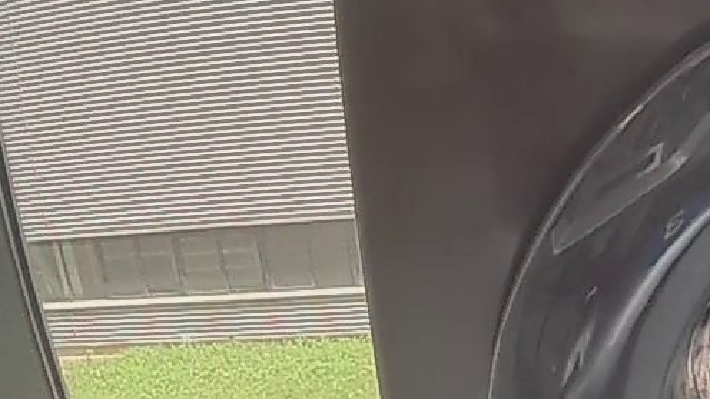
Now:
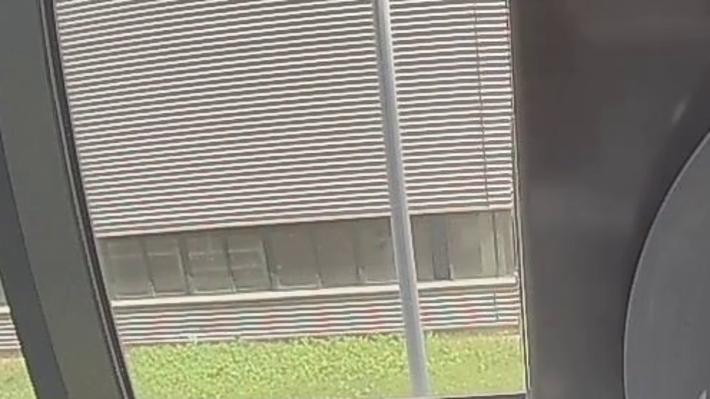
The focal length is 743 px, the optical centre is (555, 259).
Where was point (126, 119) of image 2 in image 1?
[55, 130]
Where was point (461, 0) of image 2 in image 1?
out of view
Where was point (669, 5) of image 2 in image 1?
[533, 5]
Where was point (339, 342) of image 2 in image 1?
[279, 363]
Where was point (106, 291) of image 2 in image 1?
[41, 308]
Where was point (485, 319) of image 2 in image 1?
hidden
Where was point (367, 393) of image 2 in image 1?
out of view
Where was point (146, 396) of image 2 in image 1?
out of view
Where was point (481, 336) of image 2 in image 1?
hidden
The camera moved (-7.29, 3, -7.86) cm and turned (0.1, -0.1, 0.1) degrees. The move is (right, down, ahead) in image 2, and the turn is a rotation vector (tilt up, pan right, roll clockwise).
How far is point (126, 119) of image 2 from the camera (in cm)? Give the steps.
Match in image 1: (55, 130)
Lens distortion: too large to triangulate
Depth ~ 105.2 cm
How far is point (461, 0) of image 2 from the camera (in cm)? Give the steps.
Match in image 1: out of view, so can't triangulate
Depth ~ 103.0 cm
